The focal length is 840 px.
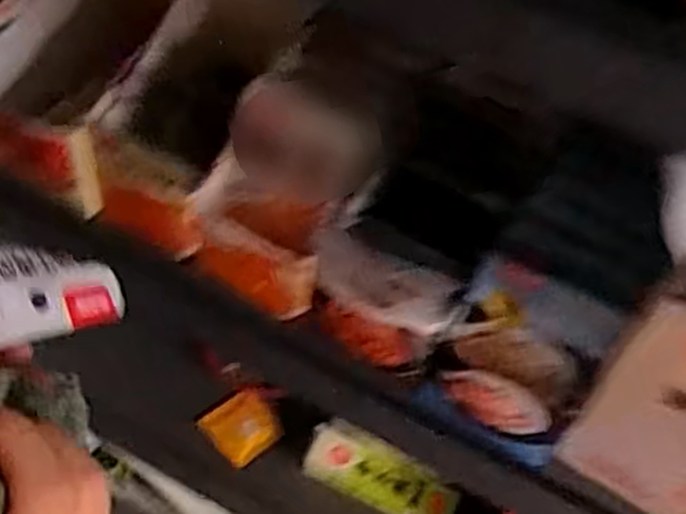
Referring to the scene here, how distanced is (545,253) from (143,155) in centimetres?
25.1

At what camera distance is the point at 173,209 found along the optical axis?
0.542 m

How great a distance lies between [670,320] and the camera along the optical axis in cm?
41.8

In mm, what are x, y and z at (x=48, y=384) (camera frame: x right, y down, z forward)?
(-108, 47, 306)

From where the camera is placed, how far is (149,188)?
0.534 m

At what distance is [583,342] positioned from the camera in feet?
1.554

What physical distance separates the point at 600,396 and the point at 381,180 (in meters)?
0.179

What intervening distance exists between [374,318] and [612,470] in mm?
167

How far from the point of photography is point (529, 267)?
1.551ft

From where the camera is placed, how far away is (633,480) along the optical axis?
1.648ft

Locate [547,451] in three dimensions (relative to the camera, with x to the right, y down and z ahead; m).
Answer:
(0.124, 0.118, 0.518)

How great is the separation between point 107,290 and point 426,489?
1.734ft

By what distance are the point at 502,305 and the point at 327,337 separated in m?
0.121

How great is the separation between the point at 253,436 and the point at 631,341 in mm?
450

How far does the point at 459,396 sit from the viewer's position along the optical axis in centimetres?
51.9

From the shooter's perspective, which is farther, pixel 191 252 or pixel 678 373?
pixel 191 252

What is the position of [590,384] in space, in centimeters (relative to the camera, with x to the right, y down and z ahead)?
(13.9, 7.2, 48.0)

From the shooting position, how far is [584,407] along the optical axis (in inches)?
19.15

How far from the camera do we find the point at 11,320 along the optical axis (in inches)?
10.77

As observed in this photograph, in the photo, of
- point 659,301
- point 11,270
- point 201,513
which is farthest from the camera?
point 201,513

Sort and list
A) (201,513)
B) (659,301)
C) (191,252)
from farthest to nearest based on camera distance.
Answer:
(201,513)
(191,252)
(659,301)
